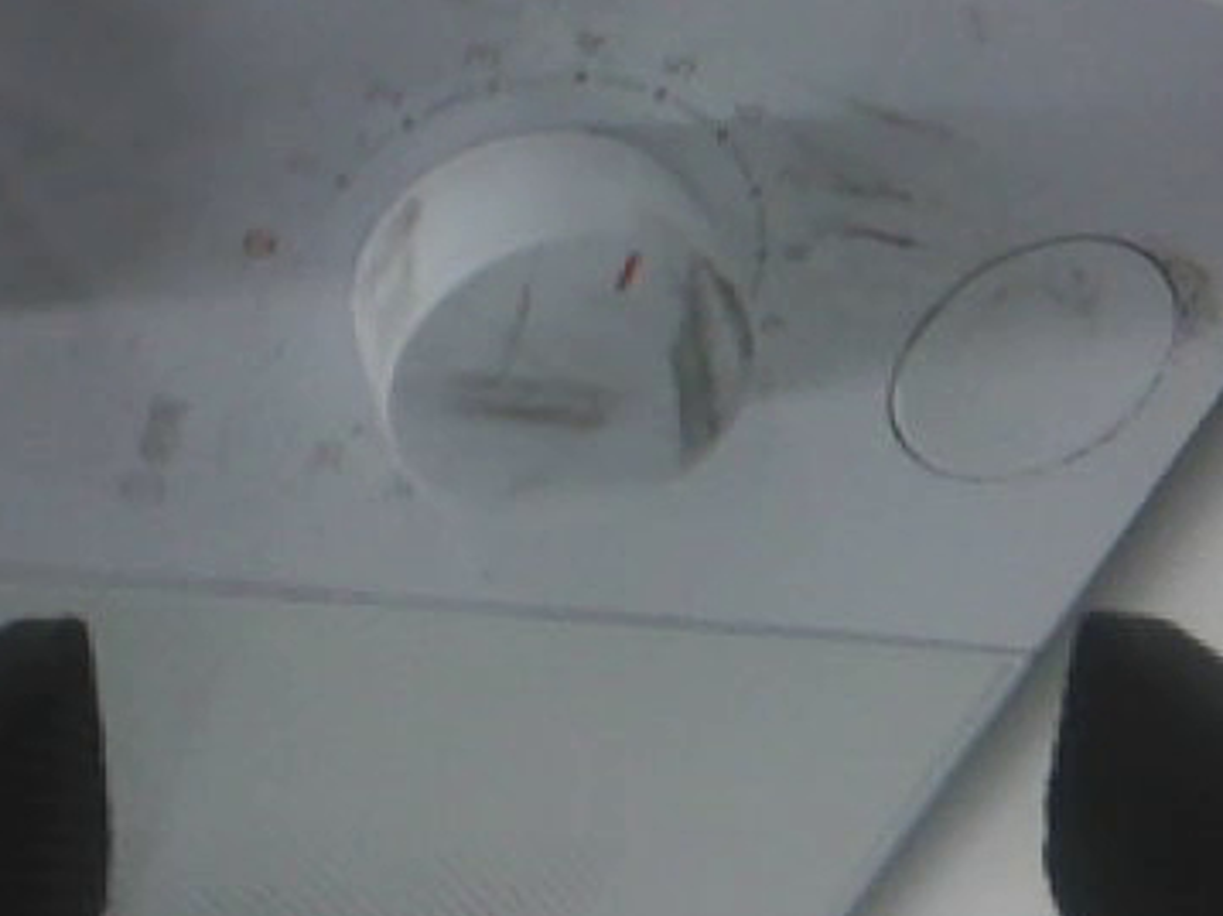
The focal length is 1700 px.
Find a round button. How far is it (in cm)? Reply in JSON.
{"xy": [1043, 350], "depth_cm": 19.5}
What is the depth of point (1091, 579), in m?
0.223
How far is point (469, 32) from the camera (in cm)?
15.4
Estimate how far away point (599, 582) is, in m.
0.200
